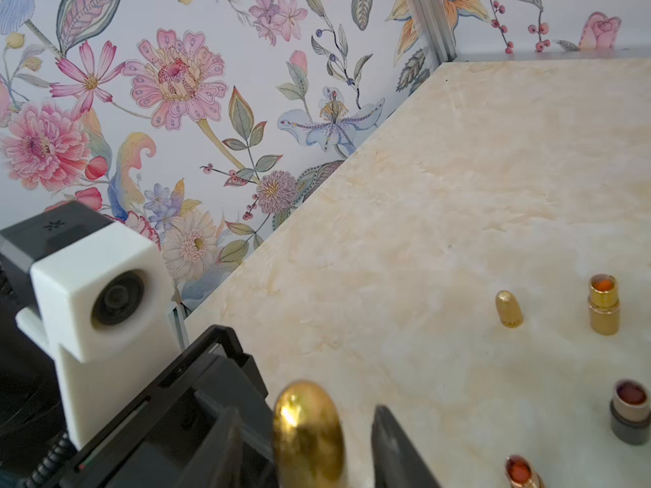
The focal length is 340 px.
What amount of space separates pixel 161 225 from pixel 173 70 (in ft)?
0.791

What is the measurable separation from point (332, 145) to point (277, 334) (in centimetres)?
38.5

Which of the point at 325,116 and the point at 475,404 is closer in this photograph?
the point at 475,404

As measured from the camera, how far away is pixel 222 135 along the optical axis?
0.584m

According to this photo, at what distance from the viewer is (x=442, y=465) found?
0.968 ft

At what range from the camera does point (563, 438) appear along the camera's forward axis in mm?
269

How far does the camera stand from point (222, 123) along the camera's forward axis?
0.576 m

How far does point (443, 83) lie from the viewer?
65.0cm

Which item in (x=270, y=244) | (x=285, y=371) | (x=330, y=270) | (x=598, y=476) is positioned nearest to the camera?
(x=598, y=476)

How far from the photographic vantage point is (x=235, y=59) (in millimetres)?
550

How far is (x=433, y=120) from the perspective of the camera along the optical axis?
59.4 centimetres

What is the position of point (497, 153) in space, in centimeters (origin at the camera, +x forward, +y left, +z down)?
(47.6, -23.2, -11.5)

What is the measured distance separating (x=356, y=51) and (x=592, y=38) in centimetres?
36.1

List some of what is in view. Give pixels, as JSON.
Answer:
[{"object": "cap", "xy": [309, 450]}]

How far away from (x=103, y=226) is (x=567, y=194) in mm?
442

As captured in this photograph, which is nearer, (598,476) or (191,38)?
(598,476)

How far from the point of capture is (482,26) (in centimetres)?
61.6

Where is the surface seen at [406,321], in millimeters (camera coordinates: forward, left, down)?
(392, -90, 81)
